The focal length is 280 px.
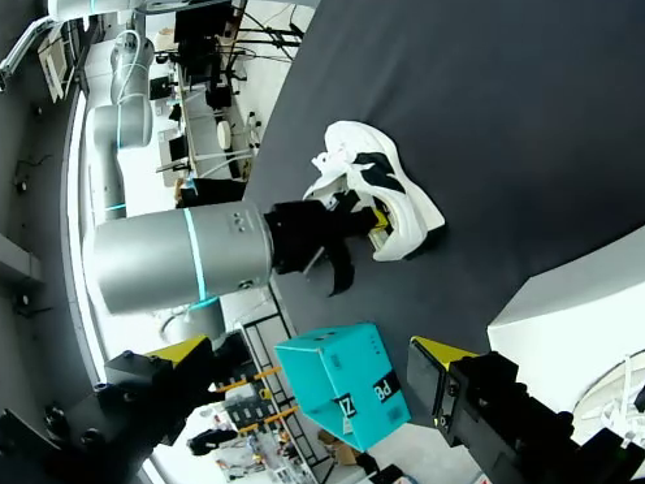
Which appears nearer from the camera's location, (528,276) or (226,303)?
(528,276)

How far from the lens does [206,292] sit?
244 millimetres

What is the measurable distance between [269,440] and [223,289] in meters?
3.542

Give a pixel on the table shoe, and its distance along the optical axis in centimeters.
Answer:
(372, 186), 39.1 centimeters

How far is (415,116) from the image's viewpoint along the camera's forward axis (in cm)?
38.0

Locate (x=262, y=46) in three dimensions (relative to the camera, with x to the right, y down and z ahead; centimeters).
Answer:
(-61.2, -204.9, 229.4)

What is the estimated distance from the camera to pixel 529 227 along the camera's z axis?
274 mm

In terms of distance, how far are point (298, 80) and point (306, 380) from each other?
0.945 metres

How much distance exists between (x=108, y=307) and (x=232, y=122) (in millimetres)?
4032

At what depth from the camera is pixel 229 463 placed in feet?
8.106

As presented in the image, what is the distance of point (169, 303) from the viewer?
0.230 meters

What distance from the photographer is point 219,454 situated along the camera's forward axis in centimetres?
247.1

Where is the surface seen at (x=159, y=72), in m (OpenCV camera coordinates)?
(-2.785, -2.934, 3.446)

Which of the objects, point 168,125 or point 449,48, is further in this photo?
point 168,125

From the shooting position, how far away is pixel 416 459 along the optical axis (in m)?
1.842

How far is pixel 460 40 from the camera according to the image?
0.264 m

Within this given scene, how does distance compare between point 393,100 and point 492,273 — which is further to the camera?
point 393,100

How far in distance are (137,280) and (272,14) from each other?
291.8 centimetres
